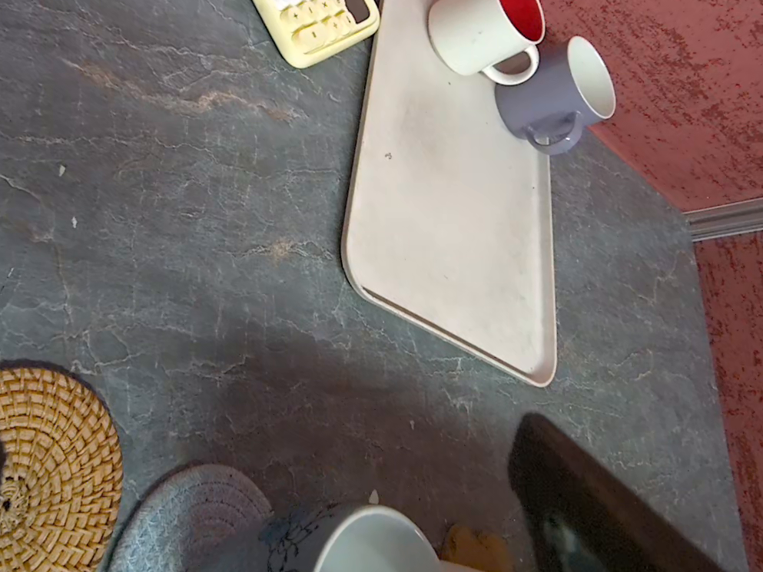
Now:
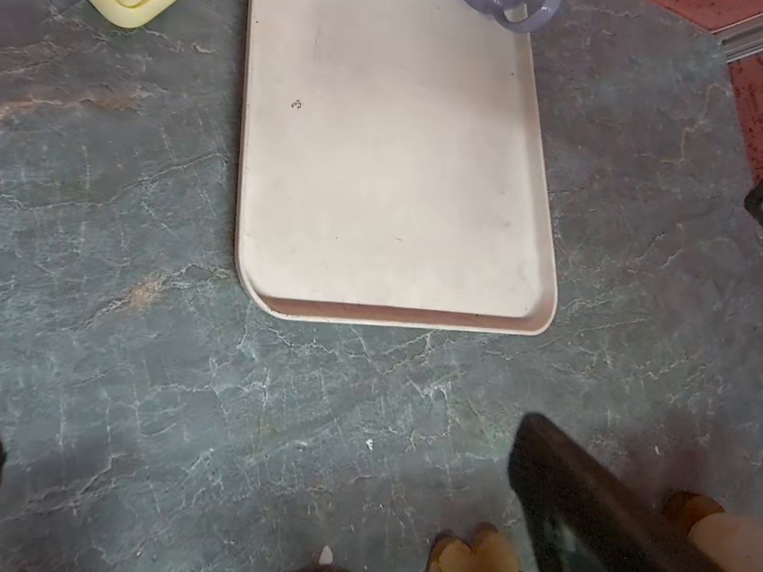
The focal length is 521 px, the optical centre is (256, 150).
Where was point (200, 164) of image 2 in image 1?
[324, 174]
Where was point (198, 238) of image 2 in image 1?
[316, 224]
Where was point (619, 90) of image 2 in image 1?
[609, 229]
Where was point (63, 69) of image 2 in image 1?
[250, 81]
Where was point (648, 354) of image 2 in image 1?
[619, 445]
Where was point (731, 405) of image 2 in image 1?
[684, 518]
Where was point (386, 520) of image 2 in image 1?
[418, 489]
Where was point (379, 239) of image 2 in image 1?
[433, 272]
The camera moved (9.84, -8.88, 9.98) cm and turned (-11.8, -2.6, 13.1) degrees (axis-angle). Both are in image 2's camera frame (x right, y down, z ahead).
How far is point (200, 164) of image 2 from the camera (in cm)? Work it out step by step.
In image 1: (324, 174)
Lens distortion: small
With the camera's turn undone = (324, 174) rotated by (11.8, 2.6, -13.1) degrees = (341, 47)
Shift in x = 341 − 200 = 141 px
Pixels from centre = 341 − 256 = 85 px
Depth = (focal length × move right − pixels from centre × move ahead) / shift = (521 × 9.84 − 85 × 9.98) / 141 = (5126.64 − 848.3) / 141 = 4278.34 / 141 = 30.3 cm
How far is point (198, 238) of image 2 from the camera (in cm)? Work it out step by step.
In image 1: (316, 224)
Lens distortion: small
With the camera's turn undone = (316, 224) rotated by (11.8, 2.6, -13.1) degrees = (343, 99)
Shift in x = 343 − 198 = 145 px
Pixels from centre = 343 − 256 = 87 px
Depth = (focal length × move right − pixels from centre × move ahead) / shift = (521 × 9.84 − 87 × 9.98) / 145 = (5126.64 − 868.26) / 145 = 4258.38 / 145 = 29.4 cm
